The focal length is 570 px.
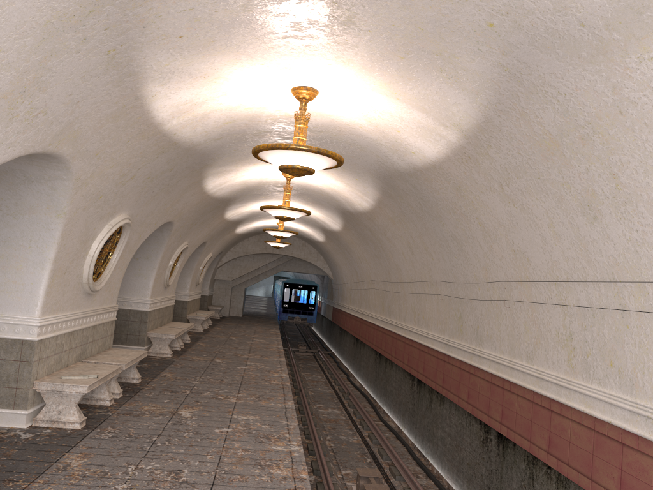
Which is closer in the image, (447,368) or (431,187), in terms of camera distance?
(431,187)

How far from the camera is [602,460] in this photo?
4.94 m

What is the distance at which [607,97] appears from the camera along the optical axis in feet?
12.2

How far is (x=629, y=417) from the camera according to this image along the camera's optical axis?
4615 millimetres

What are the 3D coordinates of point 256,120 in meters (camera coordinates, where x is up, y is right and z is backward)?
(1.61, -0.91, -7.32)

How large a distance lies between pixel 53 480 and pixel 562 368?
16.1ft

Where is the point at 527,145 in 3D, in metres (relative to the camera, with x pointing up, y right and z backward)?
(0.87, 1.76, -4.93)

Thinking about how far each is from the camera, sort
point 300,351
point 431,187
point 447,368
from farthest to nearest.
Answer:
point 300,351 → point 447,368 → point 431,187

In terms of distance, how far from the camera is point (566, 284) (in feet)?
18.1

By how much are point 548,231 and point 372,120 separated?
2.42 m

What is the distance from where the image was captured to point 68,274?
7058mm

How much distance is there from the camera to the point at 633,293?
4.51 metres

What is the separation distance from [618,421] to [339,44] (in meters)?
3.99

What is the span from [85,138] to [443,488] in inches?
273

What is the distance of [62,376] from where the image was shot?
673 centimetres

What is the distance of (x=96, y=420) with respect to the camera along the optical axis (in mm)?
6922

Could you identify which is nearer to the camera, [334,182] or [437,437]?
[437,437]

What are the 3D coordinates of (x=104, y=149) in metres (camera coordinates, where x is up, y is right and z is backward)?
(0.99, -2.30, -5.85)

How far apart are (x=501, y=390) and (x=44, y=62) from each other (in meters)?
6.10

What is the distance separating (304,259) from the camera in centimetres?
2533

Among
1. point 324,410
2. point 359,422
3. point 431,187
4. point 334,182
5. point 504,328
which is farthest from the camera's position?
point 324,410

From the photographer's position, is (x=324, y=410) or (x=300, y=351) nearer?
(x=324, y=410)

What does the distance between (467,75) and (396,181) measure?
3.90 metres
